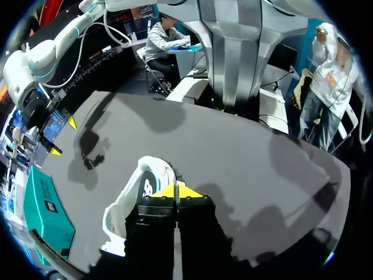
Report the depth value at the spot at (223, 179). approx. 26.7 cm
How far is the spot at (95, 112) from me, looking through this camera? approx. 52.3 cm
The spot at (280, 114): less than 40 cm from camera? no
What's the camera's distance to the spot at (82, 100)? approx. 149.3 cm
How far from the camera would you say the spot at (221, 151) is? approx. 30.7 cm
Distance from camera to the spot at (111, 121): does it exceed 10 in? yes
